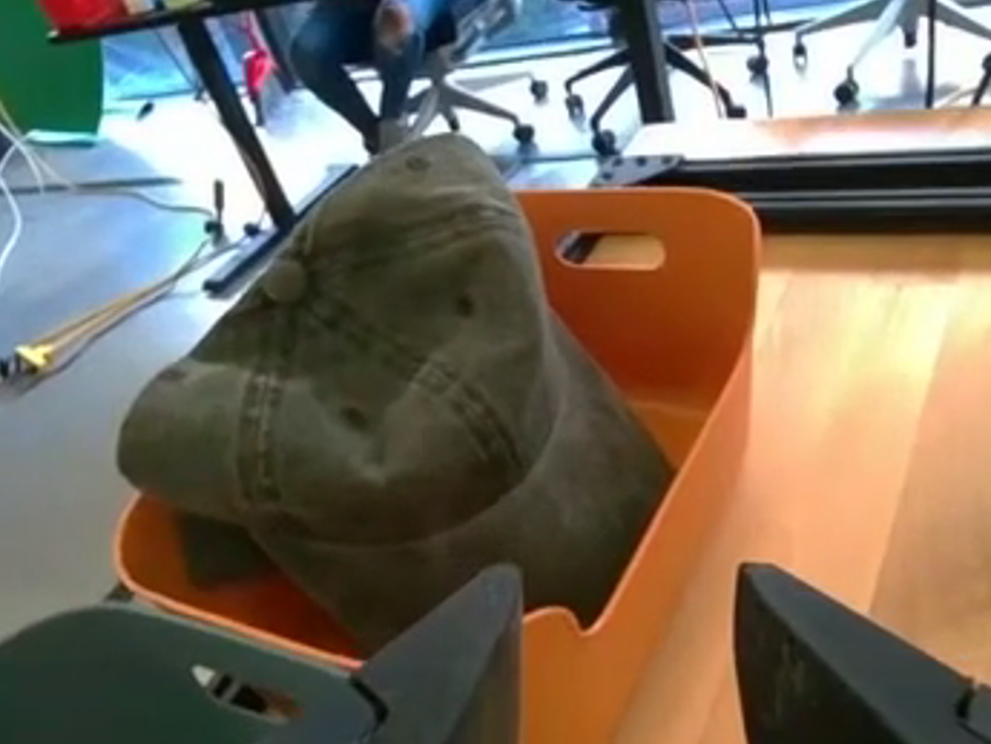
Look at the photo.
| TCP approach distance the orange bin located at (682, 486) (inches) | 9.5 |
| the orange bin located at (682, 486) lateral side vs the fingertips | right |
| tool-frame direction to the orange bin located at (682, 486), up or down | down |
